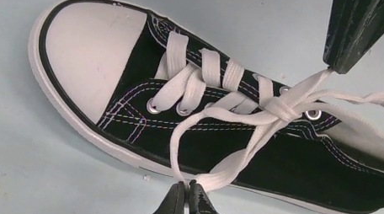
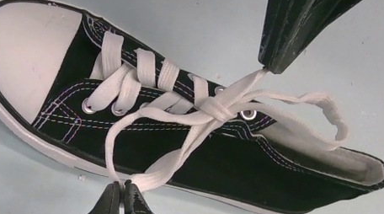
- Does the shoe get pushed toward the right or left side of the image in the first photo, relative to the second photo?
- right
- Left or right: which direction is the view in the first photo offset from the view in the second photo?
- left
